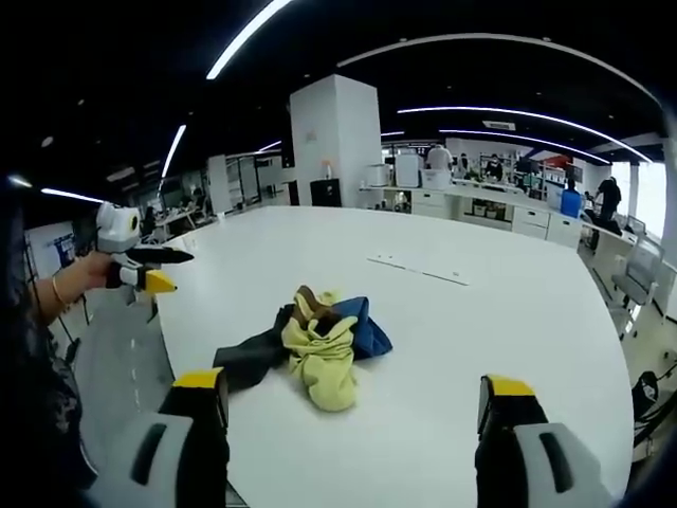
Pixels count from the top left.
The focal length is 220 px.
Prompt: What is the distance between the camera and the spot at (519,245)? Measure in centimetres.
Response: 66.0 centimetres.

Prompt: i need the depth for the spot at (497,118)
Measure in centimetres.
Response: 363.6 centimetres.

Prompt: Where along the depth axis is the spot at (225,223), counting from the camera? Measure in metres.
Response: 1.464 metres.

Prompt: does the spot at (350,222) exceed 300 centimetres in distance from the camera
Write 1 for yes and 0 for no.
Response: 0

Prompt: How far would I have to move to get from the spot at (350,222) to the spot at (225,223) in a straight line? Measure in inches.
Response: 40.8 inches.

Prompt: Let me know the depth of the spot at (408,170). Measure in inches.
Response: 91.3 inches.

